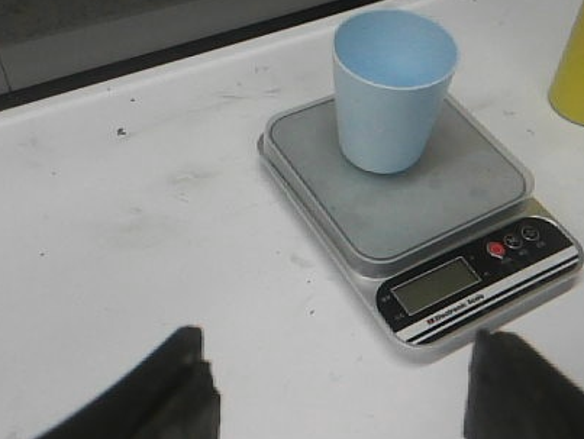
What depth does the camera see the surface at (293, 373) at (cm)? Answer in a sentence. That's 40.9 centimetres.
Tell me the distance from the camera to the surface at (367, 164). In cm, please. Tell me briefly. 45.1 centimetres or so.
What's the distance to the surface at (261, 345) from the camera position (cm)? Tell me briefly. About 42.0 centimetres.
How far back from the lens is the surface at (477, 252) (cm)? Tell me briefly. Depth: 43.8 centimetres.
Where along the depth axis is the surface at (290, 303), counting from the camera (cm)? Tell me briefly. Maybe 43.9 centimetres.
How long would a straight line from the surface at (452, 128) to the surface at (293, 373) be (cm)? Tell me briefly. Just about 20.6 centimetres.
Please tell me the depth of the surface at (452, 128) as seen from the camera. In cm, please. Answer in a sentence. I'd say 49.1 centimetres.
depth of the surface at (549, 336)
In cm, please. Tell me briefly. 42.5 centimetres, roughly.
